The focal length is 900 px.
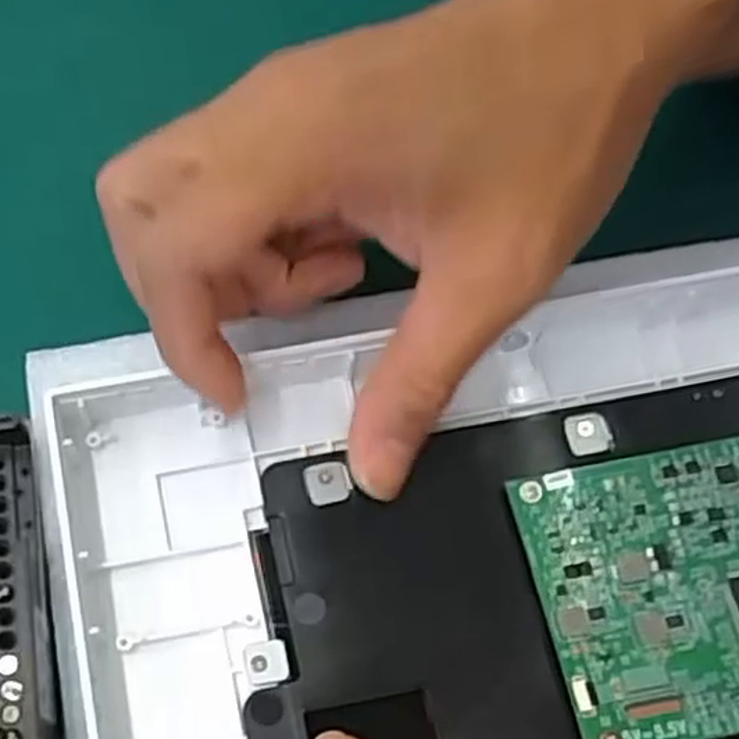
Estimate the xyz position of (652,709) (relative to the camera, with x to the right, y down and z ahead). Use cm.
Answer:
(6.5, 7.9, 20.8)

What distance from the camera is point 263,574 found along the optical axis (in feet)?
0.720

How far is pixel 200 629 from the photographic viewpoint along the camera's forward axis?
0.211 m

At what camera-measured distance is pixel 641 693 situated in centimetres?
20.9

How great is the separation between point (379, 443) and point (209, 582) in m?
0.055

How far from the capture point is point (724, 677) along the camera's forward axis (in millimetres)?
214

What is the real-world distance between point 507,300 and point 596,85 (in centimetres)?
4.7

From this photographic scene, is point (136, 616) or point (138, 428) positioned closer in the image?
point (136, 616)

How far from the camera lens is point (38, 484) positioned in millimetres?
226

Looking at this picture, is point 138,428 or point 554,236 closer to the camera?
point 554,236

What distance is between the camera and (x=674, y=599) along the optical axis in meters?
0.221

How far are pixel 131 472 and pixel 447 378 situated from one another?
3.32 inches

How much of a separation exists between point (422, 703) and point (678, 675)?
0.060 m

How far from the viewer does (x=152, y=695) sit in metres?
0.202

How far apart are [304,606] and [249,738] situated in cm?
3.4

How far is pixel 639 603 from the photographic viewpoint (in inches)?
8.65

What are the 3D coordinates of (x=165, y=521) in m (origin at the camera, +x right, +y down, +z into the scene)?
(-0.052, 0.039, 0.224)

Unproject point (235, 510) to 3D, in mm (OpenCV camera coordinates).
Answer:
(-35, 37, 227)

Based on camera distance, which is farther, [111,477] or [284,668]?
[111,477]

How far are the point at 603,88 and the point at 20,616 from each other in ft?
0.583

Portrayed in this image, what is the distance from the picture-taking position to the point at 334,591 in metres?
0.218
